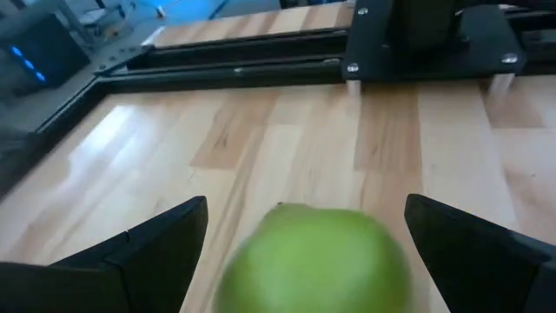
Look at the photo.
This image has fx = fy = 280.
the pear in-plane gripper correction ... 0.3 cm right and 1.0 cm down
